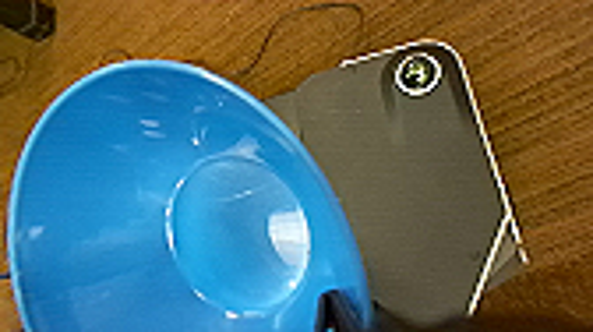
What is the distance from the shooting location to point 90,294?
16.2 centimetres

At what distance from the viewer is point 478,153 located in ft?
1.25

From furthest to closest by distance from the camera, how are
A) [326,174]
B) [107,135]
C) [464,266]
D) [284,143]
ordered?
[326,174] > [464,266] > [107,135] > [284,143]

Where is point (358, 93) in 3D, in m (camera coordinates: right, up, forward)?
(0.089, 0.103, 0.455)

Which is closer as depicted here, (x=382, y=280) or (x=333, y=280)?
(x=333, y=280)

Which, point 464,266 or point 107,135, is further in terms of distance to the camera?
point 464,266

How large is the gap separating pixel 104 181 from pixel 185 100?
0.07m

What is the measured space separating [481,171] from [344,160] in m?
0.17

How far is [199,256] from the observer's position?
7.23 inches

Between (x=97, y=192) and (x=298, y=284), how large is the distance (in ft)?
0.38

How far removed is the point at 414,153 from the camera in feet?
1.34

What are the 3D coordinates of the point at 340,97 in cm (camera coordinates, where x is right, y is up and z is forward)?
(6.6, 10.1, 46.6)

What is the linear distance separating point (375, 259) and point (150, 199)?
0.994 feet

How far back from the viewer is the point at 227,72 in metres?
0.81

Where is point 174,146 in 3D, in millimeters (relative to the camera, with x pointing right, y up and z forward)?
(-64, 10, 170)

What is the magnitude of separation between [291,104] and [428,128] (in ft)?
0.69

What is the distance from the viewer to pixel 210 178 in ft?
0.59

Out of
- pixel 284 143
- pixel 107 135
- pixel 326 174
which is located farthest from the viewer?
pixel 326 174

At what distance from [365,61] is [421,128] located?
132mm

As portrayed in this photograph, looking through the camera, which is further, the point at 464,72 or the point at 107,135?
the point at 464,72

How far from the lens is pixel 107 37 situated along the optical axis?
0.95 meters

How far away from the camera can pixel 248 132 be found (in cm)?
14.7

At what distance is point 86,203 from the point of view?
0.546 feet
